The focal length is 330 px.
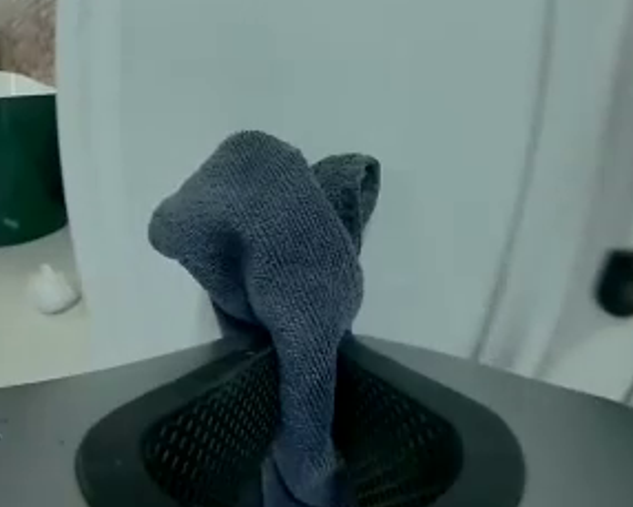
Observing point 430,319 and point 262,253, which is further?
point 430,319

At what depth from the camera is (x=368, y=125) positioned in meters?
0.10

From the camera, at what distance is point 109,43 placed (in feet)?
0.51

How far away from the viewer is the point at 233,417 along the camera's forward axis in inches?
3.36

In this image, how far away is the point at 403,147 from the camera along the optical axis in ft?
0.33

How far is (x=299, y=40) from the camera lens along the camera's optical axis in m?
0.10

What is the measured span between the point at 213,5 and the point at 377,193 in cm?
10.6

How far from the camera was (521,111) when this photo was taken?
0.08m

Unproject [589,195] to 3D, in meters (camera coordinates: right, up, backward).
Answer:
(0.075, 0.012, -0.077)

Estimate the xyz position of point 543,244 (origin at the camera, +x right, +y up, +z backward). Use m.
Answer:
(0.066, 0.000, -0.089)

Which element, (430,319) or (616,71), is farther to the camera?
(430,319)

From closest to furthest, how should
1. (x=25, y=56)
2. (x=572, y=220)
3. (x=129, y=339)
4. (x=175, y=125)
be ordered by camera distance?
(x=572, y=220), (x=175, y=125), (x=129, y=339), (x=25, y=56)

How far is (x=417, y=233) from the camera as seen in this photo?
4.28 inches

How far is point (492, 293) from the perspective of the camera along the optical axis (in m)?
0.10

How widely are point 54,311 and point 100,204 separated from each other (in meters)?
0.71

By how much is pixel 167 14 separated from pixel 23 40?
2.35m

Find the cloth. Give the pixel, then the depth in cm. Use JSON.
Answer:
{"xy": [271, 240], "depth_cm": 9.4}
